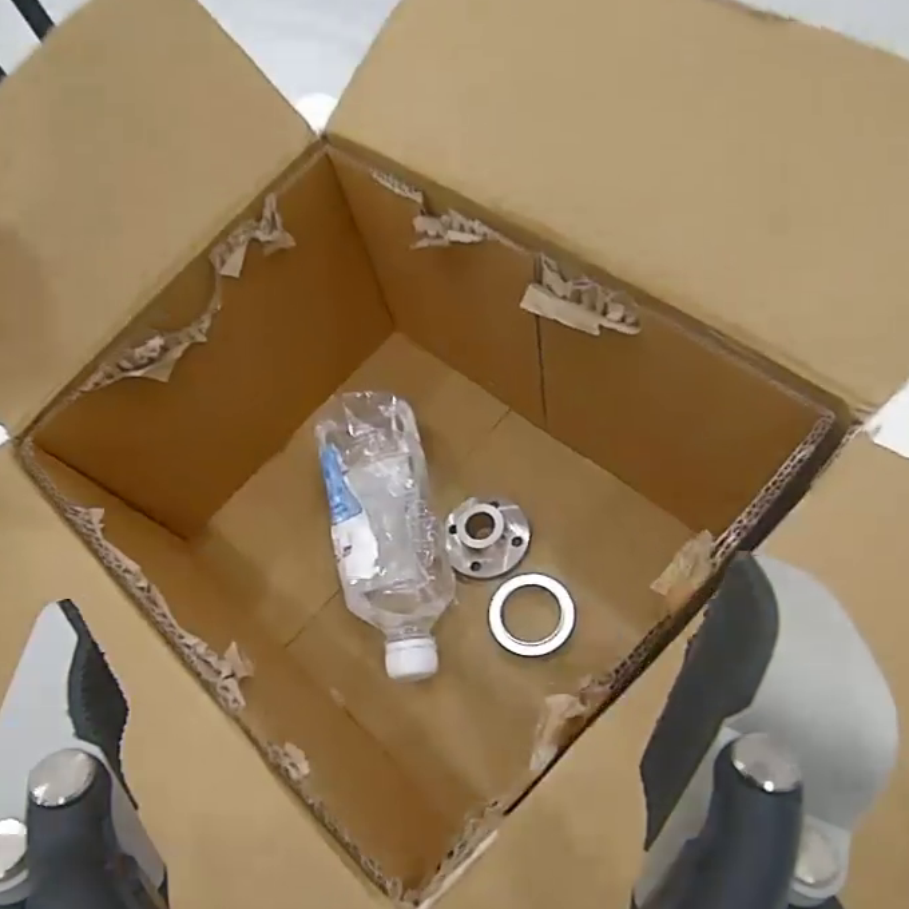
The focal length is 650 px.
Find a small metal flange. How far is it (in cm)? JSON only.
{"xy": [487, 534], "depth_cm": 41.0}
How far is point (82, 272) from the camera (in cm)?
32.8
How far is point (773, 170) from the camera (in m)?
0.242
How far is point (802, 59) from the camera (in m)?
0.241
